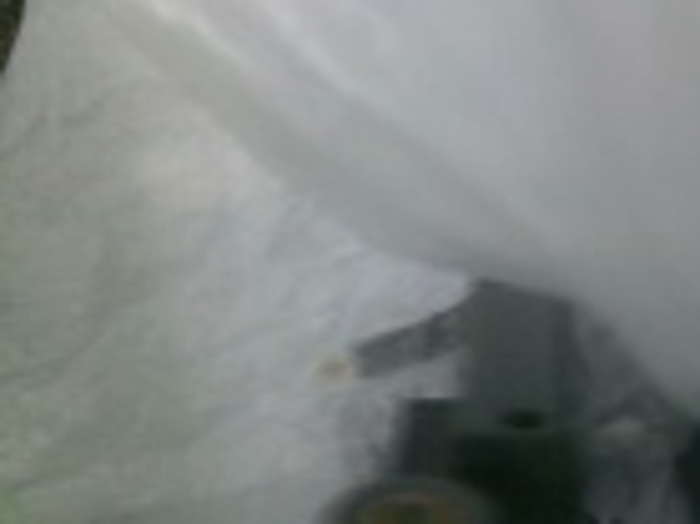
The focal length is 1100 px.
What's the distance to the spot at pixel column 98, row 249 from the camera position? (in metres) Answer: Approx. 0.149 metres
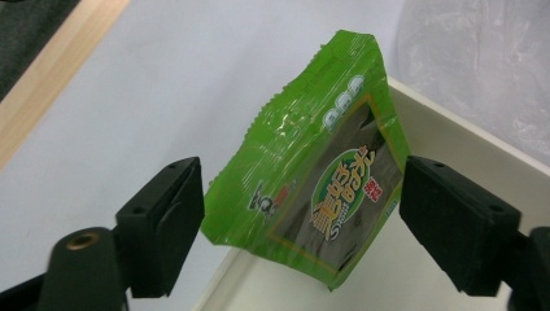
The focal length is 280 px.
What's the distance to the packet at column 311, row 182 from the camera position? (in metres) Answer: Approx. 0.137 metres
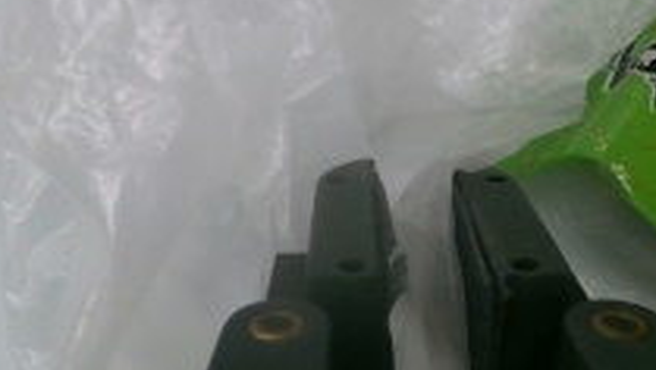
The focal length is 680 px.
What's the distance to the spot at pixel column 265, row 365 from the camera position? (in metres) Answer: Approx. 0.065 metres
